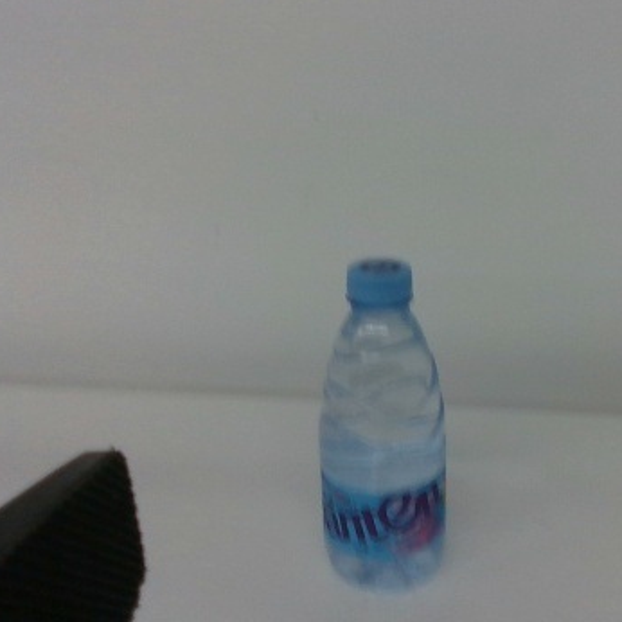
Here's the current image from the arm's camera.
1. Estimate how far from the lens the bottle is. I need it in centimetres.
37.9 cm.
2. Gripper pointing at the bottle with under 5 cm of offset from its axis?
No.
